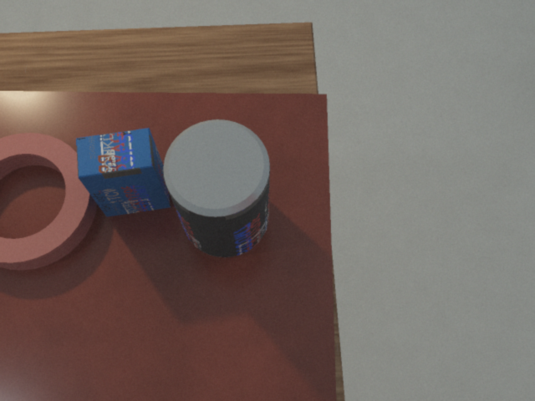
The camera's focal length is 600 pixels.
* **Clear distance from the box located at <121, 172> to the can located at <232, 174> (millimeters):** 12
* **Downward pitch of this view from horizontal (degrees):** 69
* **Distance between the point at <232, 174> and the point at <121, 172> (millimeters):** 88
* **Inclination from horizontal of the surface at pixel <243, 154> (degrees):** 0
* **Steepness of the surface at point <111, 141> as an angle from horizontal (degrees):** 0
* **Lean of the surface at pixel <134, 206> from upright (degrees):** 0
